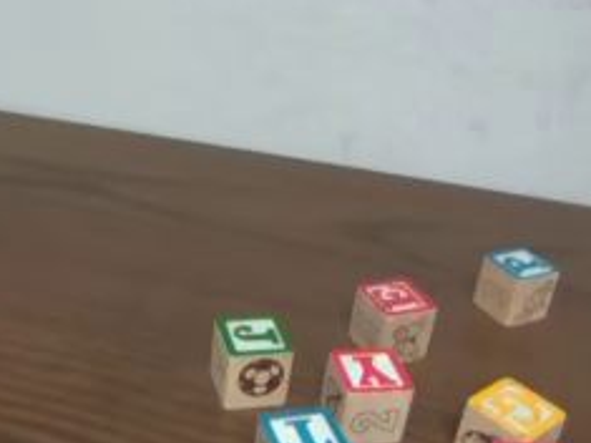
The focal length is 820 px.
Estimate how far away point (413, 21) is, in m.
0.558
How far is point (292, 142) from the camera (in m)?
0.622
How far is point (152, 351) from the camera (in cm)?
40.6
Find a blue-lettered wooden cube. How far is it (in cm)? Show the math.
Pixel: (519, 275)
Opposite edges: (506, 323), (525, 251)
Span in pixels = √((525 − 506)² + (323 − 251)²) = 74 px
Physical span ≈ 4.2 cm
Depth = focal length × physical span ÷ span in pixels = 820 × 4.2 ÷ 74 = 46.5 cm
